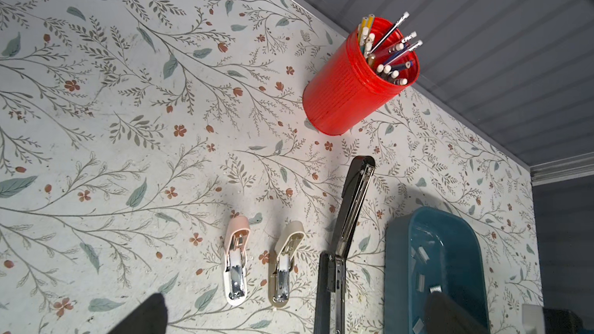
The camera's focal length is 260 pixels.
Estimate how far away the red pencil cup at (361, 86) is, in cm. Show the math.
True size ≈ 9.5 cm
Edges: (336, 51), (377, 108)
Size in pixels = √((377 − 336)² + (108 − 51)²) = 70 px
Distance from the camera = focal length × true size / size in pixels = 260 × 9.5 / 70 = 35.3 cm
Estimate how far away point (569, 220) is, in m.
0.66
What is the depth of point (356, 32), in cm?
32.6
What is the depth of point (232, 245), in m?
0.31
